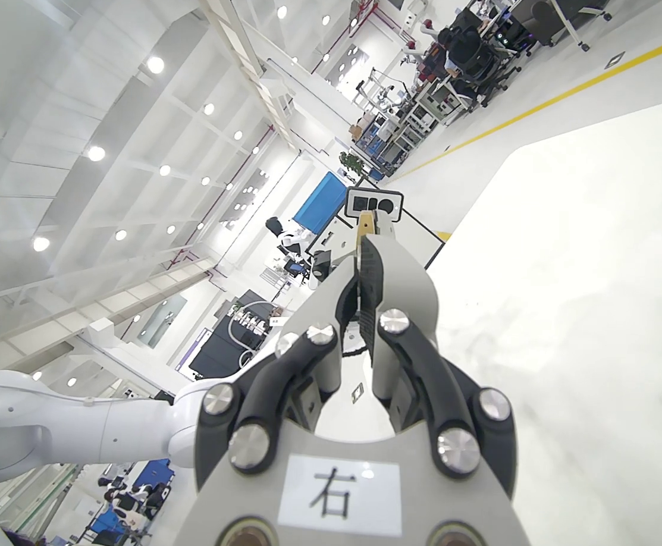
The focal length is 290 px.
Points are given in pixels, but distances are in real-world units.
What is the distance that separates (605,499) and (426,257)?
81.40 inches

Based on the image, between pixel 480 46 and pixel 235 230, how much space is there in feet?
20.885

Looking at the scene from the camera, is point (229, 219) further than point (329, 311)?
Yes

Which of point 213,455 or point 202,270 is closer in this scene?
point 213,455

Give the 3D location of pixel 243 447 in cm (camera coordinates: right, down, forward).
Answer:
(-2.0, 4.1, 6.9)

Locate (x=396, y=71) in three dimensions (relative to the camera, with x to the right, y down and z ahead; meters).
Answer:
(1.526, -4.639, 5.947)

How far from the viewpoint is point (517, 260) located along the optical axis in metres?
0.379

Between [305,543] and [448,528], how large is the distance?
29 mm

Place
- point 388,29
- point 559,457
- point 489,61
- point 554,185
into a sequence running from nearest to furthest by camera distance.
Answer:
point 559,457, point 554,185, point 489,61, point 388,29

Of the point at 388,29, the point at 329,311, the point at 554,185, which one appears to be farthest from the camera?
the point at 388,29

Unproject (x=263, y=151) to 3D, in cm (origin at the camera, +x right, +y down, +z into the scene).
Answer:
(-170.6, -318.0, 708.9)

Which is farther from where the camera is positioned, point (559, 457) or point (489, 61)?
point (489, 61)

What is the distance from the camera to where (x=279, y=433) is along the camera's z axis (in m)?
0.075

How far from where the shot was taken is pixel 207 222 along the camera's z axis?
733.5 centimetres

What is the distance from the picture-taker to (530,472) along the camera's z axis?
0.228 meters

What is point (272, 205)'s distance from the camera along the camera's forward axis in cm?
719.6

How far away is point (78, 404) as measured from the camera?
48.2 centimetres

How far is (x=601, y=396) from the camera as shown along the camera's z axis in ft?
0.678

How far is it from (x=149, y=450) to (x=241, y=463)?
59.0 cm

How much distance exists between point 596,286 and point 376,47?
8.143m

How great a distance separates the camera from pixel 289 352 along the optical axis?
3.62 inches

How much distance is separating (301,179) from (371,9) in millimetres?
4411

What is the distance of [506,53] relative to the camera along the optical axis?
3.668 metres
